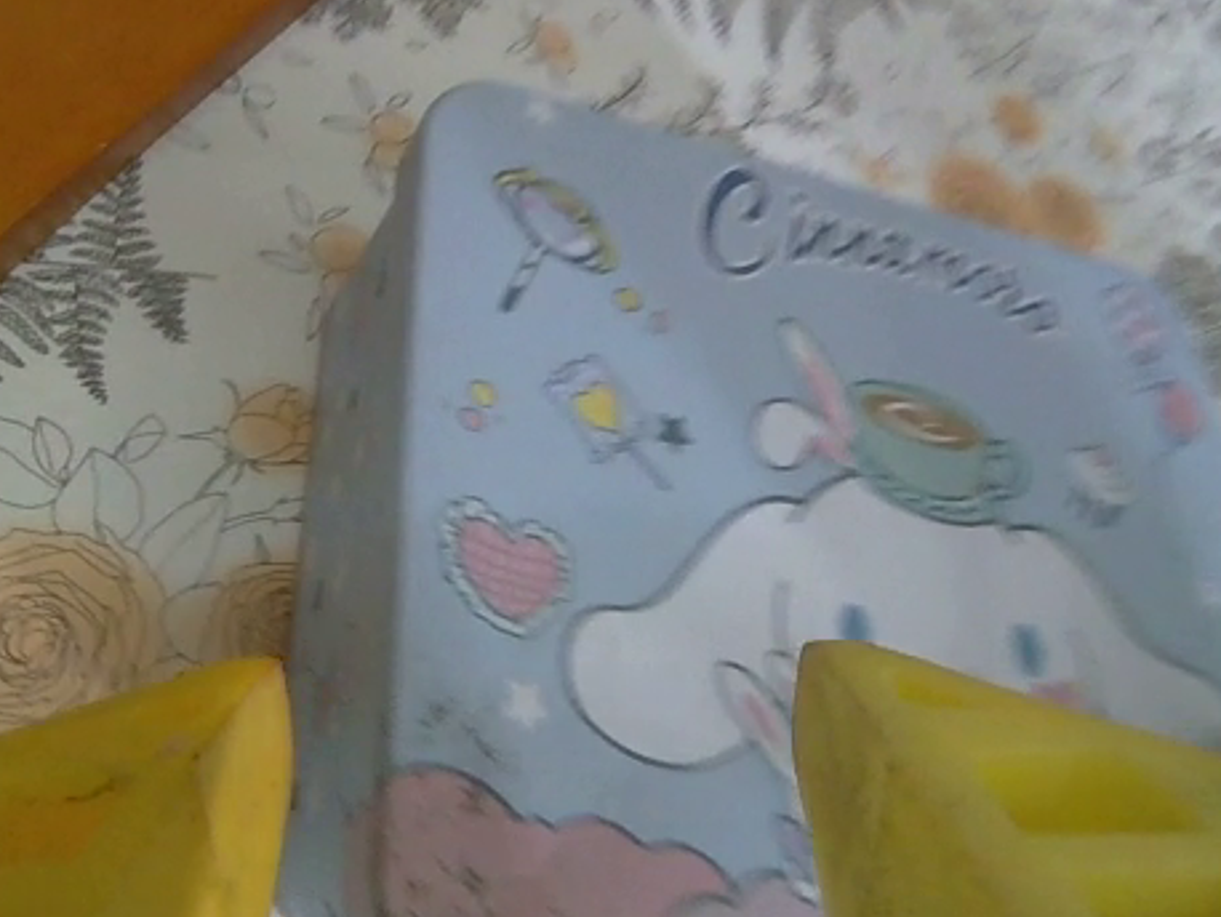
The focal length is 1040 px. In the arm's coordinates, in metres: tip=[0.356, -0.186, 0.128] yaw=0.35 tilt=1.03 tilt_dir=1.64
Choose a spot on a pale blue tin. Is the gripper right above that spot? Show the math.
Pale blue tin: at (779, 481)
Spot straight below the gripper: (420, 749)
Gap right in the image ≈ 0.056 m
Gap up in the image ≈ 0.041 m
Image right, in the arm's axes = (cos(yaw), sin(yaw)) = (cos(0.35), sin(0.35)) = (0.939, 0.343)
Image up, in the arm's axes = (-sin(yaw), cos(yaw)) = (-0.343, 0.939)
Move = gap right × image right + gap up × image up = 0.056 × (0.939, 0.343) + 0.041 × (-0.343, 0.939) = (0.039, 0.058) m
Target = tip + move = (0.356, -0.186) + (0.039, 0.058) = (0.395, -0.128) m
Distance to move = √(0.039² + 0.058²) = 0.070 m
Lined up (within 0.02 m)? 0.070 ≥ 0.02, so no
